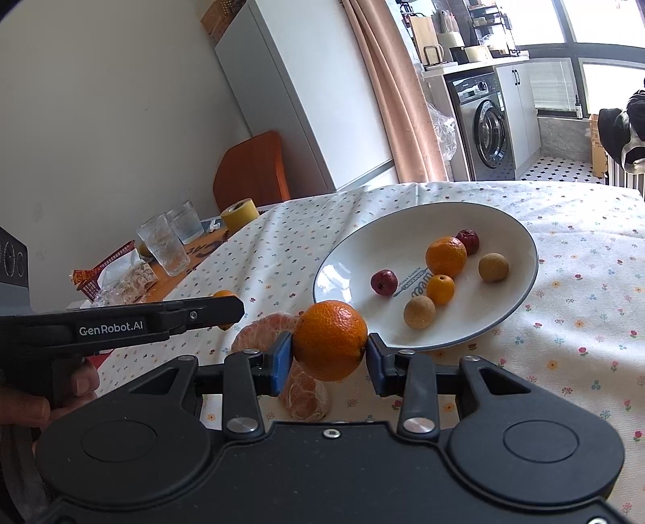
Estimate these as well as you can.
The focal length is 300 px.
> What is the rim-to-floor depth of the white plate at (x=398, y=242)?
Approx. 33 millimetres.
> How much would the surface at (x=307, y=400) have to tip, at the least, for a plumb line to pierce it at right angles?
Approx. 31°.
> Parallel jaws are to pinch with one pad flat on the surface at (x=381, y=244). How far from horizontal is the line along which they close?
Approx. 50°.
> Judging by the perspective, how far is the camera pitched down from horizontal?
Approx. 29°.
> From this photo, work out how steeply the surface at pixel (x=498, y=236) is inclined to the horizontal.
Approx. 42°.
